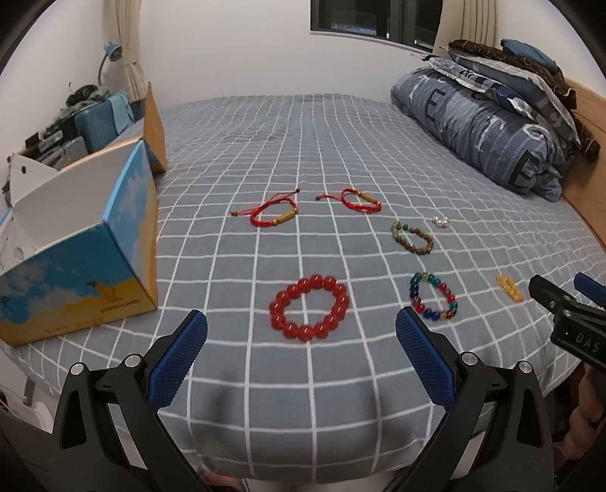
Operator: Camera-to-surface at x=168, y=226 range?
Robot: 0.302 m
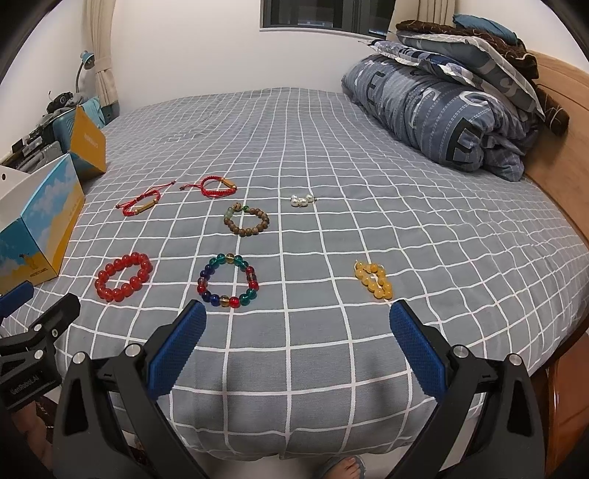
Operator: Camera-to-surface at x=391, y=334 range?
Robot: 0.173 m
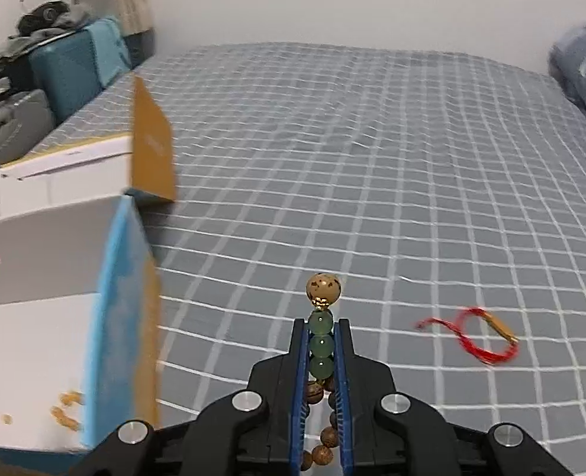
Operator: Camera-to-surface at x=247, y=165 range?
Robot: 0.604 m
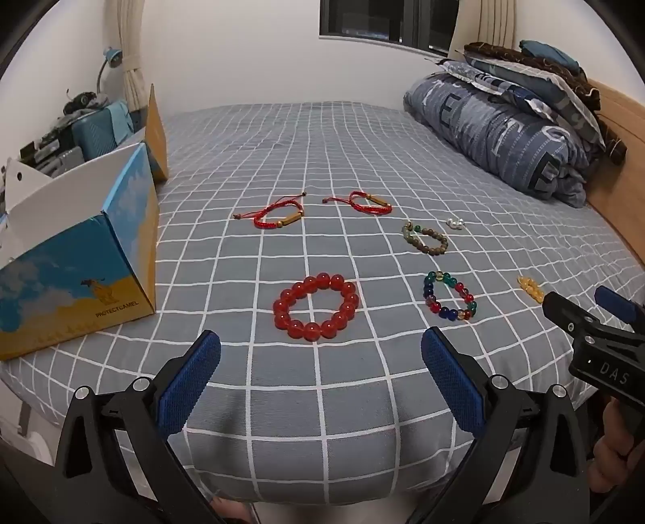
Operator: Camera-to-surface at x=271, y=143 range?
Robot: 0.674 m
